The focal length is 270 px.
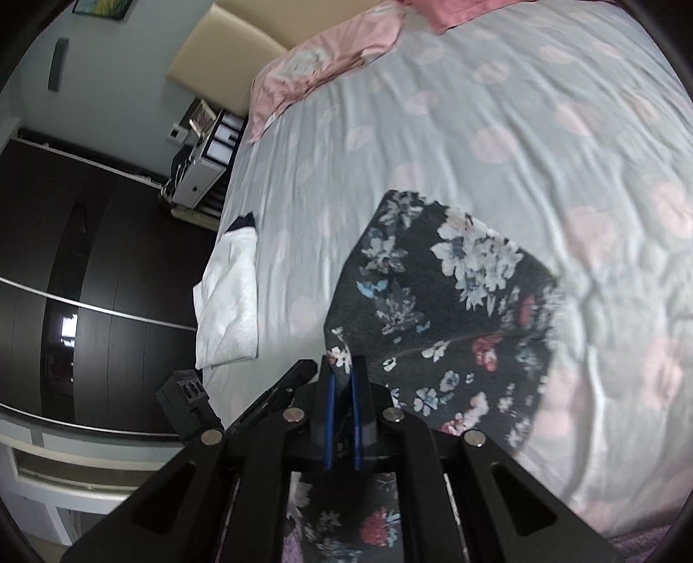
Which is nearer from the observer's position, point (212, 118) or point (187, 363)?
point (212, 118)

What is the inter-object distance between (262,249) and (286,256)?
104 mm

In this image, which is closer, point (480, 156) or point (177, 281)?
point (480, 156)

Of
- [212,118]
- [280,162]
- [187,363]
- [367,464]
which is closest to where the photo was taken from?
[367,464]

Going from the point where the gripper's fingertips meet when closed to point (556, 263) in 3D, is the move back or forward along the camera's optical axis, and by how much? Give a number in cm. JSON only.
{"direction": "forward", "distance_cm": 9.0}

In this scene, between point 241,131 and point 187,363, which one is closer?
point 241,131

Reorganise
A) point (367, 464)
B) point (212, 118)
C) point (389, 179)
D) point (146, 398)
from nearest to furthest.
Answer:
point (367, 464)
point (389, 179)
point (212, 118)
point (146, 398)

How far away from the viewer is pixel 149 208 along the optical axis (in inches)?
52.66

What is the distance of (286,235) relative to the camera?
54.5 cm

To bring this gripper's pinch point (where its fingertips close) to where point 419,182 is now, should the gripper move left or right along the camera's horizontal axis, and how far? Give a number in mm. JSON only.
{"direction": "right", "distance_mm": 112}

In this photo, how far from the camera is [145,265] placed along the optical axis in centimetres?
130.5

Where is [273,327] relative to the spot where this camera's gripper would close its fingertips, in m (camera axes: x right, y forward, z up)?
(-0.138, 0.380, -0.031)

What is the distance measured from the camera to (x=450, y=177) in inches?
12.85

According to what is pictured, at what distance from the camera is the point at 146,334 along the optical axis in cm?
126.3

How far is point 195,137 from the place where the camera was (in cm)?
118.4

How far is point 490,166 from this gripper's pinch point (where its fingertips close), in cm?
32.4

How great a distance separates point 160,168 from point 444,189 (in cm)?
186.8

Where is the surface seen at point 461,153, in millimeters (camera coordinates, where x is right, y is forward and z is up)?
(171, 319, 200)

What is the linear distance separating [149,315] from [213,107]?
1.230m

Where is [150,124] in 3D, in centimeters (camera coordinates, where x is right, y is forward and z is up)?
(-112.1, 99.7, 98.1)

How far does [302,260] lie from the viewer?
495 millimetres

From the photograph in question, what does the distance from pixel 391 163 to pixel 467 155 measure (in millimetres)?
134

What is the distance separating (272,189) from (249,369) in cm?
44.7

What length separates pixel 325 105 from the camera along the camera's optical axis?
58.4cm

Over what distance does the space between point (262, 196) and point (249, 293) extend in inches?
11.62

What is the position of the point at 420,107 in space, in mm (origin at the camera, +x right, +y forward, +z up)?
(139, 381, 336)

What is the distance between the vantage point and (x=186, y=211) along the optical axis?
4.382ft
